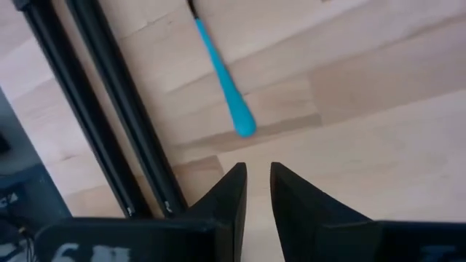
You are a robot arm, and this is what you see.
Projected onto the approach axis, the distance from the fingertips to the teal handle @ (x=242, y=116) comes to 0.113 m.
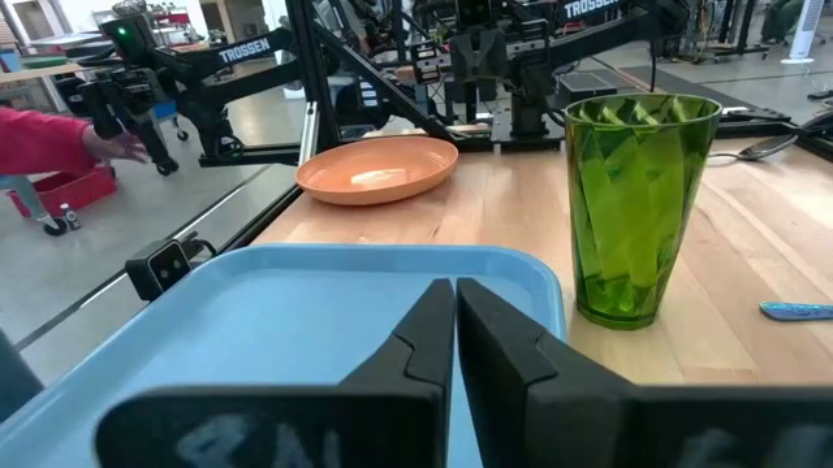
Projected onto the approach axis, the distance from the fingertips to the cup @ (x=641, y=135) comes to 0.157 m.
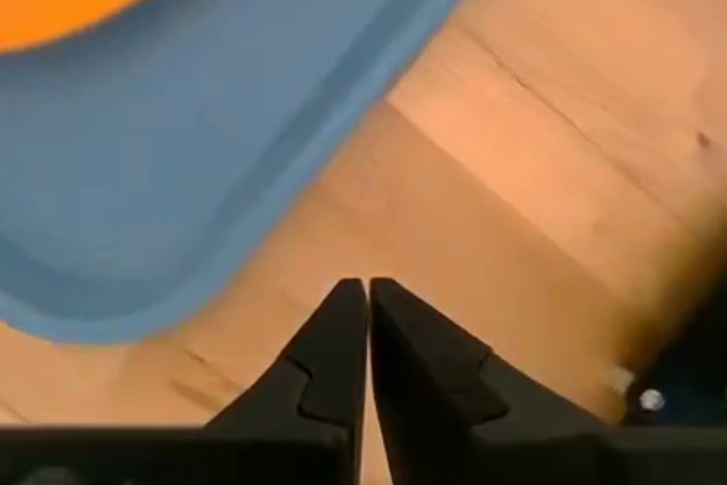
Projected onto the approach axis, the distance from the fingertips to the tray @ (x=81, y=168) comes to 0.137 m.
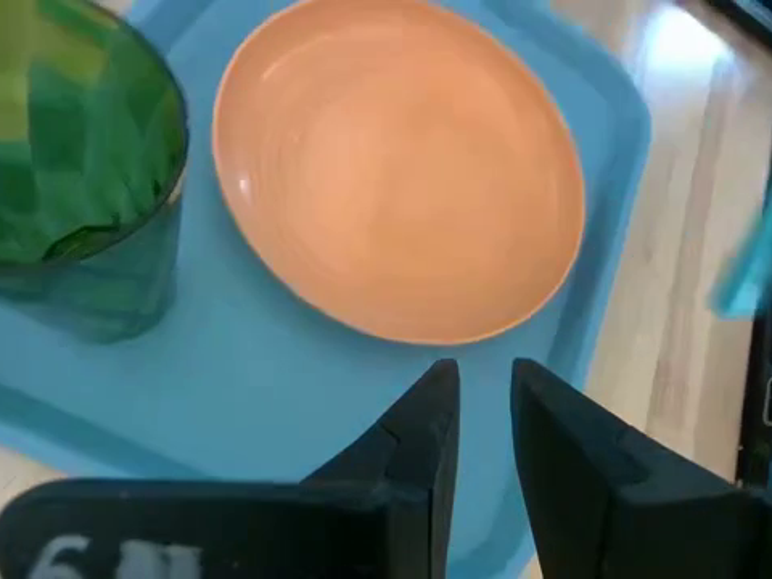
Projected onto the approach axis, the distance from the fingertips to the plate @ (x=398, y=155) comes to 0.272 m.
